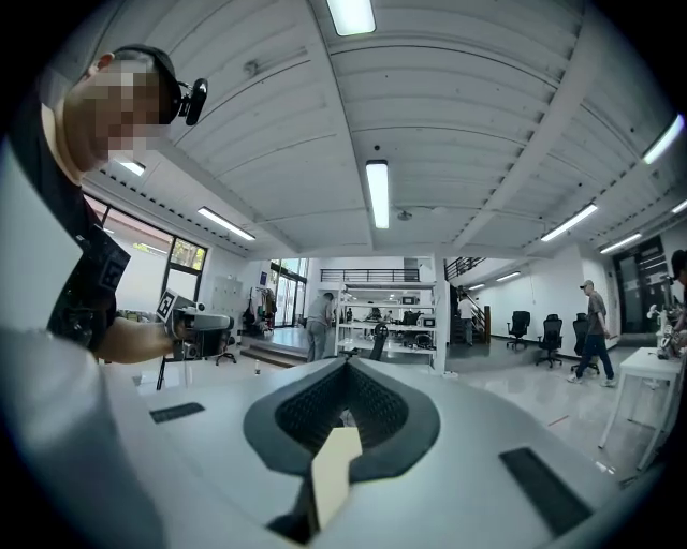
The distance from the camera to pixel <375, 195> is 1.626 metres.
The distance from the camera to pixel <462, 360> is 3.172 metres.
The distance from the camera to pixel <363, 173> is 1.706 metres.
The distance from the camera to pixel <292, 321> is 5.225 metres.
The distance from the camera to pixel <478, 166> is 1.331 metres.
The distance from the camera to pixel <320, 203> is 2.350 metres.
